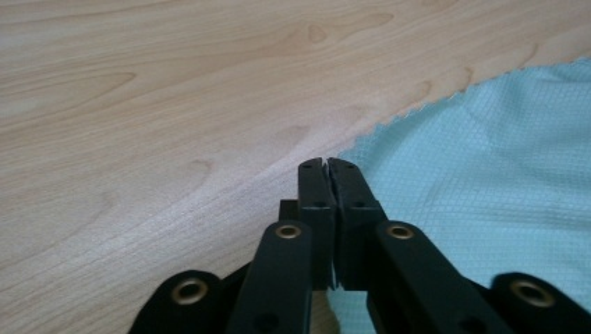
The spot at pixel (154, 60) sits 160 millimeters from the camera.
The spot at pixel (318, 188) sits 89 millimeters from the camera.
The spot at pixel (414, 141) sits 155 millimeters from the camera.
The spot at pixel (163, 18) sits 174 millimeters from the camera.
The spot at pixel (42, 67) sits 150 millimeters from the camera.
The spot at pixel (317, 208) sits 79 millimeters from the camera.
